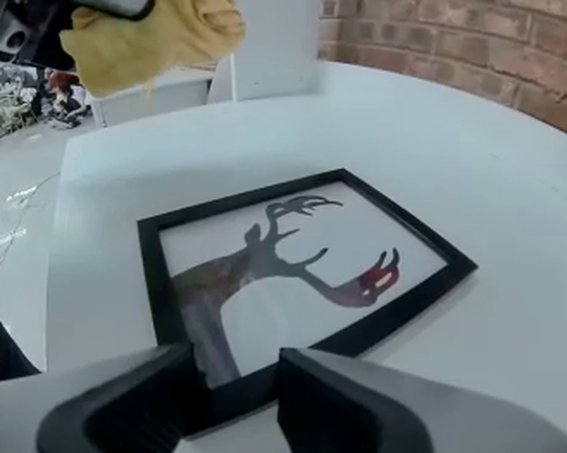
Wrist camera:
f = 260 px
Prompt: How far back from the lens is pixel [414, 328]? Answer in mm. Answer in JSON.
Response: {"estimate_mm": 141}

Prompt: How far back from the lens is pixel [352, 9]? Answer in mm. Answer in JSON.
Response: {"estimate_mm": 526}

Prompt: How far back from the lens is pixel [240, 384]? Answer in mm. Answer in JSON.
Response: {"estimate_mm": 111}

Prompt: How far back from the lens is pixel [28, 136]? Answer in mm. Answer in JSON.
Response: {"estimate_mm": 2310}

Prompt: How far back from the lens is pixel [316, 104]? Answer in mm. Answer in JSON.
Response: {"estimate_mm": 519}

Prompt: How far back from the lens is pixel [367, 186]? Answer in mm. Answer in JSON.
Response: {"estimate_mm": 248}

